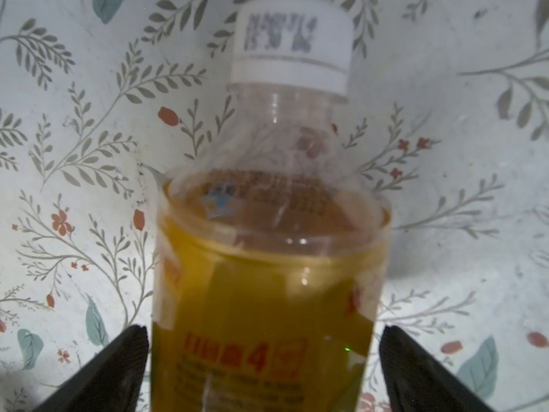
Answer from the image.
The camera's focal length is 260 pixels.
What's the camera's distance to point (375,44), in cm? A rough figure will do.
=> about 9 cm
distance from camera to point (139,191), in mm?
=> about 121 mm
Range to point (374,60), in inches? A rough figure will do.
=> about 4 in
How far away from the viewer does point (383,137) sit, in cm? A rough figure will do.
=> about 10 cm
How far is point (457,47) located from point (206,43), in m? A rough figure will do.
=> about 0.09 m
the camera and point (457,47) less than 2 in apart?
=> no
